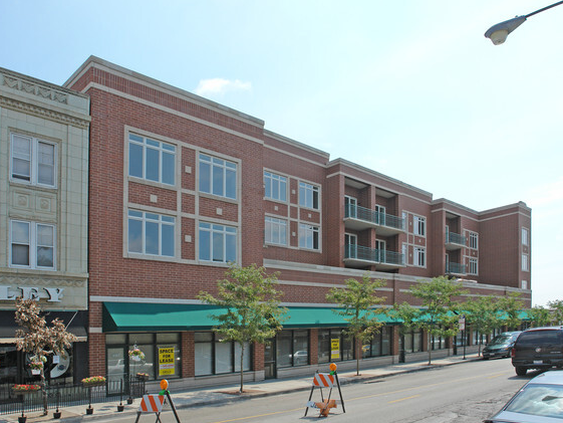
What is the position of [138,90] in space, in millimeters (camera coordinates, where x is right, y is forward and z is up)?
(-5650, 21205, 4775)

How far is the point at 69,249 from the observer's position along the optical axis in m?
18.5

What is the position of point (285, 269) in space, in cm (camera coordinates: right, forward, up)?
(19, 2606, -281)

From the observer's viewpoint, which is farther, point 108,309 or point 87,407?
point 108,309

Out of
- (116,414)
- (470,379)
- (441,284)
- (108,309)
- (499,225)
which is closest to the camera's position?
(116,414)

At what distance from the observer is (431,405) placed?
1563 cm

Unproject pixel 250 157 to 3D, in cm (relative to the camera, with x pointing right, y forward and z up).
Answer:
(-147, 2546, 257)

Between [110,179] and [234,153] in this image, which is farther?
[234,153]

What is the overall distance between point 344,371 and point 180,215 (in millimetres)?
12627

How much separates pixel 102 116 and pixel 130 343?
8448 millimetres

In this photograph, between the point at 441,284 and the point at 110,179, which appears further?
the point at 441,284

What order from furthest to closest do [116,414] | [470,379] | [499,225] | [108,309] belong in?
[499,225] → [470,379] → [108,309] → [116,414]

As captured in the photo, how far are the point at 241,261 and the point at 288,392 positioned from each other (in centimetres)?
630

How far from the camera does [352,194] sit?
39.2 m

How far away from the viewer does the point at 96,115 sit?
19827mm

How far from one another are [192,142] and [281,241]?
11609mm

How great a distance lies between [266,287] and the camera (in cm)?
2093

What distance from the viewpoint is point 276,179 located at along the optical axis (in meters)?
32.9

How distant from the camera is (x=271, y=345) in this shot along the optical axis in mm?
25081

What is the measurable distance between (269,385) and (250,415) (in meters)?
7.34

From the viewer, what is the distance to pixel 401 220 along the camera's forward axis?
41593 mm

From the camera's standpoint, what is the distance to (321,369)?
26.8 m

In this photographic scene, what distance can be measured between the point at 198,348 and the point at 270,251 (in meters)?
10.9
